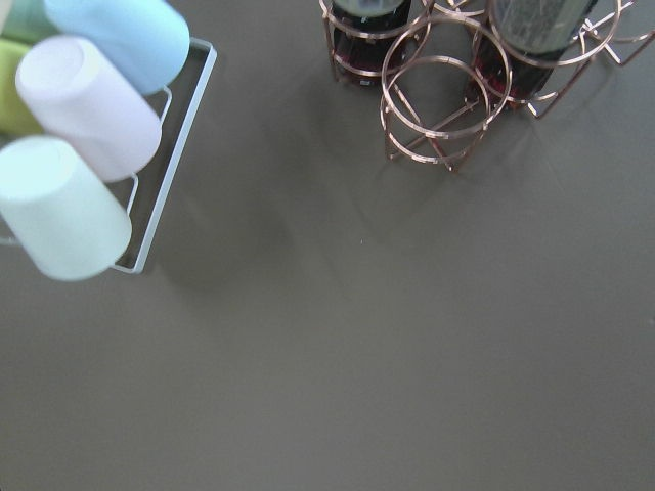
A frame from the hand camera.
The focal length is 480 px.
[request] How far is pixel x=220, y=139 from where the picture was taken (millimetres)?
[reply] Roughly 443 millimetres
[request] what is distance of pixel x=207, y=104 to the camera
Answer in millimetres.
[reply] Roughly 448 millimetres
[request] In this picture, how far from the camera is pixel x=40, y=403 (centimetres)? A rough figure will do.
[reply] Roughly 43 centimetres
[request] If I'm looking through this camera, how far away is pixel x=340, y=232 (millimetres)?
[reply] Roughly 424 millimetres
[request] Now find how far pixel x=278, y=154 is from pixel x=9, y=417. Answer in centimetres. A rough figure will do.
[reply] Roughly 35 centimetres
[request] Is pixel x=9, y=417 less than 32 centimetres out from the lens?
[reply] No
